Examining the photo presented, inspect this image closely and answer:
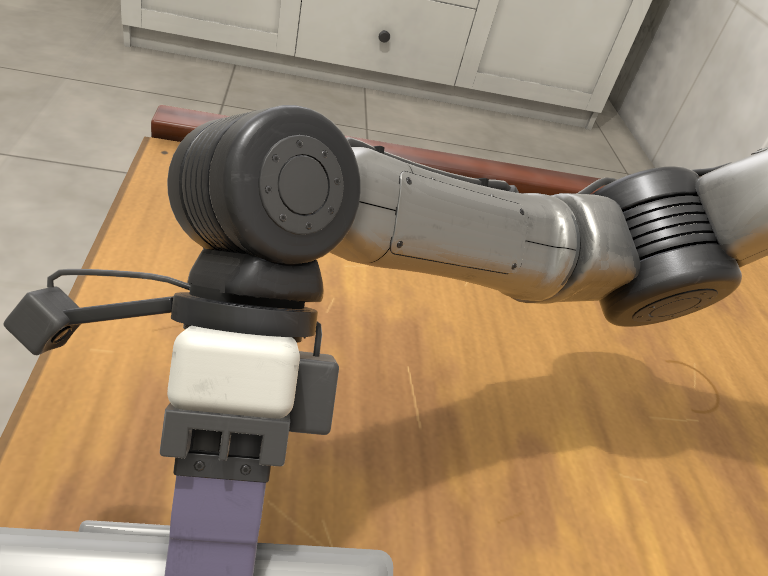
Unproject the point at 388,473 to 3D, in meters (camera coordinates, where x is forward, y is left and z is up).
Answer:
(0.531, -0.004, -0.149)

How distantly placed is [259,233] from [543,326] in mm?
487

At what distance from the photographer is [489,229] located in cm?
39.4

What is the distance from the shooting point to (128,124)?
5.308 feet

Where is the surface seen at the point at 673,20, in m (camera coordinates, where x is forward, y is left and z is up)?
(2.070, -0.908, 0.839)

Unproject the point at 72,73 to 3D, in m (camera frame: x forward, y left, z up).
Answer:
(1.750, 0.827, 0.569)

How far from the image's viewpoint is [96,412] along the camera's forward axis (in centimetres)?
51.8

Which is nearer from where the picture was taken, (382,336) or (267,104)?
(382,336)

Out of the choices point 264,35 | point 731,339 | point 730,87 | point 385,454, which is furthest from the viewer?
point 264,35

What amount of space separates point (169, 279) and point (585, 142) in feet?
6.50

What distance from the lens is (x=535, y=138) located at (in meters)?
2.04

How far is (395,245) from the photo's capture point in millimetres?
350

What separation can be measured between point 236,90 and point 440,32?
2.019 feet

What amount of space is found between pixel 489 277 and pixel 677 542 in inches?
11.98

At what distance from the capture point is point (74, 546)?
30.9 centimetres

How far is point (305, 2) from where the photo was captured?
73.10 inches

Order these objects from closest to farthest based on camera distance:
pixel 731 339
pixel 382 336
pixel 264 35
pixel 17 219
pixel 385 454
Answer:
pixel 385 454
pixel 382 336
pixel 731 339
pixel 17 219
pixel 264 35

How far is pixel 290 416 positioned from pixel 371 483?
22.8cm

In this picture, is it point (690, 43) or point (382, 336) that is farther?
point (690, 43)

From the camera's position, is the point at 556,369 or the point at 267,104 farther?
the point at 267,104

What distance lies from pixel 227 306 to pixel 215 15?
181.7 cm

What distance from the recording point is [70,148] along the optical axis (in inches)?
58.70

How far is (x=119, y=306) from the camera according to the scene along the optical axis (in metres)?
0.32
